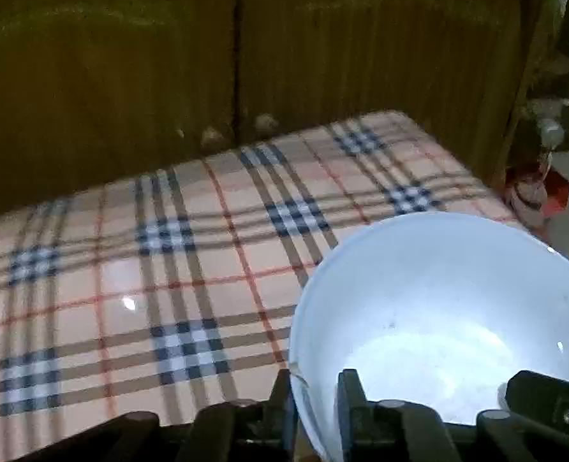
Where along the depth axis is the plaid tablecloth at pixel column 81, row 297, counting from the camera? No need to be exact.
290 mm
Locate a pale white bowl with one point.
column 457, row 322
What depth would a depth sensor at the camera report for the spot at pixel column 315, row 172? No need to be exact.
418 mm
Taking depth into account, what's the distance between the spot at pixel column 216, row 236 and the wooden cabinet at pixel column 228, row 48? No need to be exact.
208 mm
